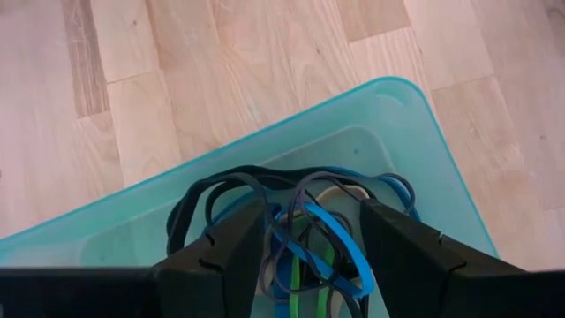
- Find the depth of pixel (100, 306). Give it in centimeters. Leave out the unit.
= 4
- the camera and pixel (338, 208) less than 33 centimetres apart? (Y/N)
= Y.
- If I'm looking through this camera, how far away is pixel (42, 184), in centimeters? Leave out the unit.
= 22
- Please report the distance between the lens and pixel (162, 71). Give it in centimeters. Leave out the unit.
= 22
